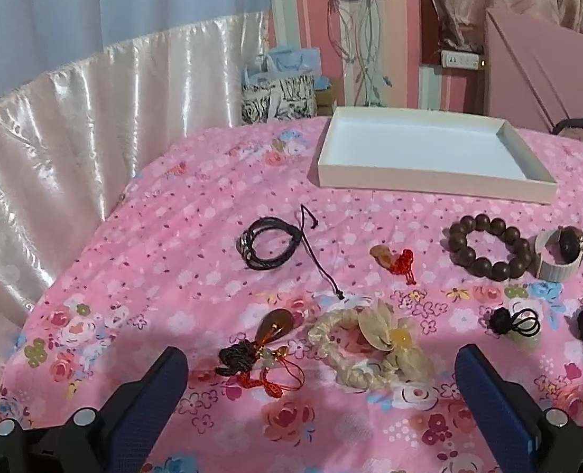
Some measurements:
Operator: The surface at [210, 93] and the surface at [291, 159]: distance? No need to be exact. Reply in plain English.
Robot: They're about 13 inches apart.
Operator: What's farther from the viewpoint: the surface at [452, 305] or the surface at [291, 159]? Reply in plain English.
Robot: The surface at [291, 159].
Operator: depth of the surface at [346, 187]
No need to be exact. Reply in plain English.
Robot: Around 16 inches.
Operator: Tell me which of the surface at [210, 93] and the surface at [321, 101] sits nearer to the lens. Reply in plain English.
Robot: Pretty sure it's the surface at [210, 93].
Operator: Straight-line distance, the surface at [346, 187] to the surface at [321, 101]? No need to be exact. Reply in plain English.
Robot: I get 25 inches.
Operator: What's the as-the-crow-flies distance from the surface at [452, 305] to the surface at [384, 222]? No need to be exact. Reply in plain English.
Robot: Estimated: 5 inches.
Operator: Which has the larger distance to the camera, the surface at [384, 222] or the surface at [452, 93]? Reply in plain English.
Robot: I think the surface at [452, 93].
